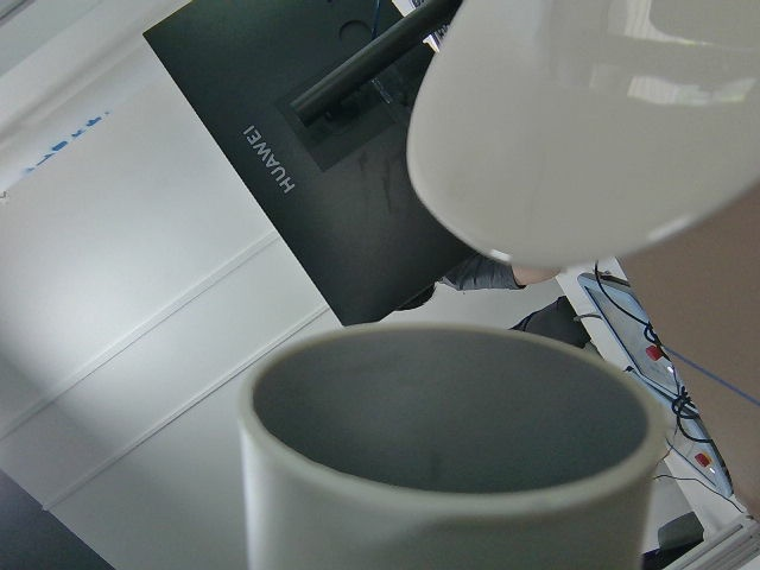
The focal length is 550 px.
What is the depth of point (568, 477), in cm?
13.8
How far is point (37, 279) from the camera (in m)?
2.465
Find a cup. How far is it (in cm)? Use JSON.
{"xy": [418, 445], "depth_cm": 15.3}
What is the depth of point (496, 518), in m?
0.084
